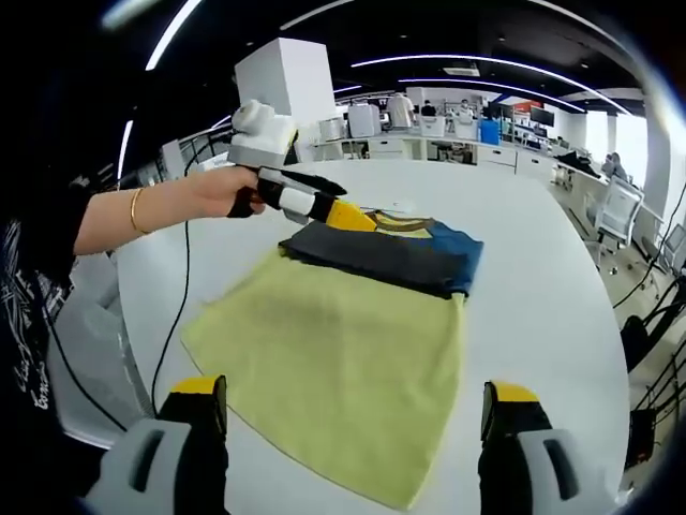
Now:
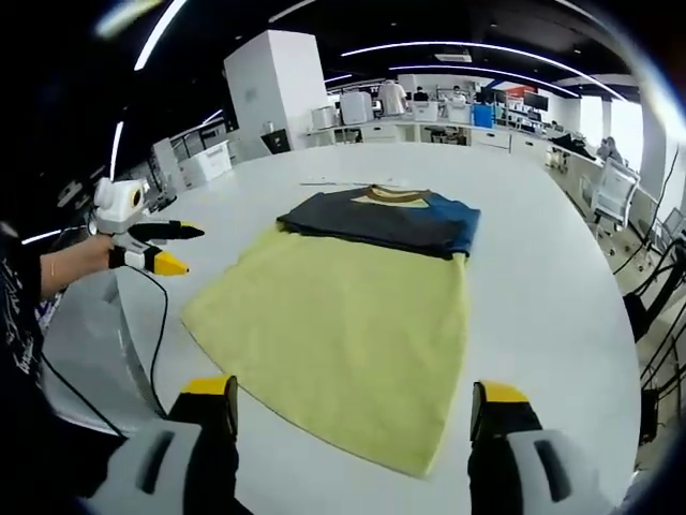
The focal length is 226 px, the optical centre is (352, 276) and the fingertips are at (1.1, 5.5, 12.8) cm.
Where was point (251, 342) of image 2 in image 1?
[248, 372]
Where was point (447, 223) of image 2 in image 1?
[448, 258]
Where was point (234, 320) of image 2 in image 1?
[233, 347]
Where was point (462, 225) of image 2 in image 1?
[464, 261]
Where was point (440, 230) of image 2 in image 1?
[441, 265]
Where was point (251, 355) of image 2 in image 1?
[249, 383]
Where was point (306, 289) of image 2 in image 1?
[303, 322]
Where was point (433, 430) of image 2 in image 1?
[418, 469]
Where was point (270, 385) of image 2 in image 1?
[265, 415]
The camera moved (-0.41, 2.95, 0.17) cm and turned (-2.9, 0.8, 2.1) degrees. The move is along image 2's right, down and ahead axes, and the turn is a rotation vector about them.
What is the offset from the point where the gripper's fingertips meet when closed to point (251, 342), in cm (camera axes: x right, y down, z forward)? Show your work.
Match in image 1: (248, 372)
Lens distortion: too large to triangulate
Depth by eye ≈ 21.7 cm
Right of the camera ≈ -10.8 cm
Down from the camera ≈ 7.1 cm
Offset = (right, down, depth) - fingertips = (-10.8, 7.1, 21.7) - (1.1, 5.5, 12.8) = (-11.9, 1.6, 8.9) cm
Is that point where the fingertips would close? no
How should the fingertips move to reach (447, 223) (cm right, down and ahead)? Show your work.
Match in image 1: (448, 258)
Lens distortion: too large to triangulate
Depth by eye ≈ 31.7 cm
Right of the camera ≈ 14.5 cm
Down from the camera ≈ -8.0 cm
Offset = (right, down, depth) - fingertips = (14.5, -8.0, 31.7) - (1.1, 5.5, 12.8) = (13.4, -13.5, 18.9) cm
Is that point where the fingertips would close? no
